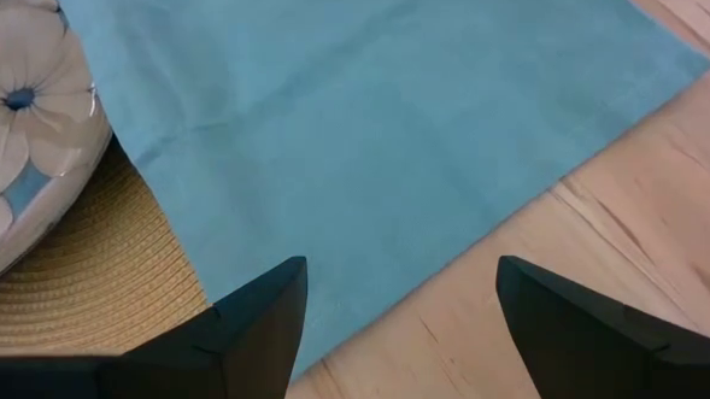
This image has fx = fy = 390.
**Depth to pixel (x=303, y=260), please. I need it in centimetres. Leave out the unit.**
10.4

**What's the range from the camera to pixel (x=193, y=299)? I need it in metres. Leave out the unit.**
0.180

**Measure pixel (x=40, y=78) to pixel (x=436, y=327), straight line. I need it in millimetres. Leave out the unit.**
250

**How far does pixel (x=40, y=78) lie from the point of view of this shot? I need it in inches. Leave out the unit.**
8.7

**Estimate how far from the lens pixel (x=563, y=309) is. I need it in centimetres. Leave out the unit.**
7.5

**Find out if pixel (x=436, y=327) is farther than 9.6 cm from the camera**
Yes.

